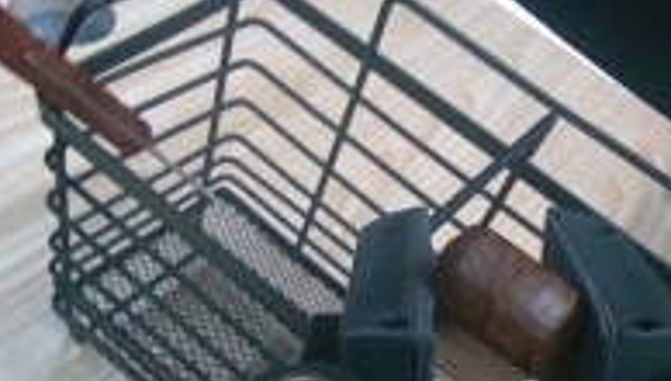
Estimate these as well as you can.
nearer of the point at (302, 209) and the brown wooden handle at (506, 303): The brown wooden handle at (506, 303).
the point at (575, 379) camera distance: 8.5 cm.
